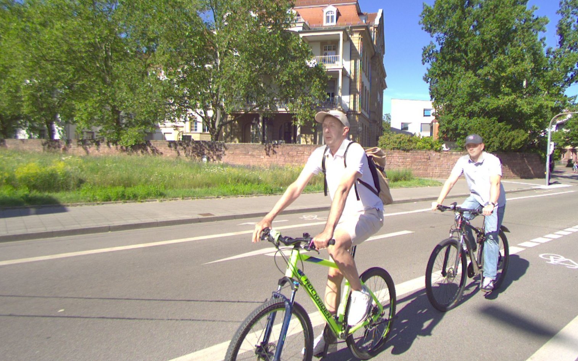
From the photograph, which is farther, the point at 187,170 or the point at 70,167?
the point at 187,170

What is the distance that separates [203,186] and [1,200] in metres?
6.07

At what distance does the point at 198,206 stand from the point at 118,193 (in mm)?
2439

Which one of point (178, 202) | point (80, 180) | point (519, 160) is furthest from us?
point (519, 160)

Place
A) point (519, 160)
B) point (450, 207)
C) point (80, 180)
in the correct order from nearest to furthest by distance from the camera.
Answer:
1. point (450, 207)
2. point (80, 180)
3. point (519, 160)

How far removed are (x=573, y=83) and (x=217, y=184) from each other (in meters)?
32.5

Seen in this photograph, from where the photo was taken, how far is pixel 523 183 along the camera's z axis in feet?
86.9

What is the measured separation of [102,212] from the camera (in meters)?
9.53

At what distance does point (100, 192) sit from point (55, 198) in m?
1.07

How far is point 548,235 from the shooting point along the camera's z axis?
25.9ft

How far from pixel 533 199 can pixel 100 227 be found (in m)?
16.3

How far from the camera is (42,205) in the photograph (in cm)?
999

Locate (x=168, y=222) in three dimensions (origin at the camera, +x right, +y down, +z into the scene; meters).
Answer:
(-2.80, 0.92, 9.01)

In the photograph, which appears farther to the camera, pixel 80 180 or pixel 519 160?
pixel 519 160

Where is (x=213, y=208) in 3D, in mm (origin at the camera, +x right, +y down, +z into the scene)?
(-2084, 737, 10709)

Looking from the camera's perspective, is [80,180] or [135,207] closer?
[135,207]

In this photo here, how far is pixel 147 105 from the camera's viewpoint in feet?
93.9

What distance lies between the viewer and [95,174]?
12.4m

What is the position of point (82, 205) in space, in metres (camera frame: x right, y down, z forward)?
(-5.47, 0.62, 10.40)

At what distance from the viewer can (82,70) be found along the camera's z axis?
3681 centimetres

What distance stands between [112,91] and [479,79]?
30.5m

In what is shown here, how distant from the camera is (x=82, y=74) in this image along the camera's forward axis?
3765 centimetres

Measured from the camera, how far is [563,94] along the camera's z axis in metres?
31.5
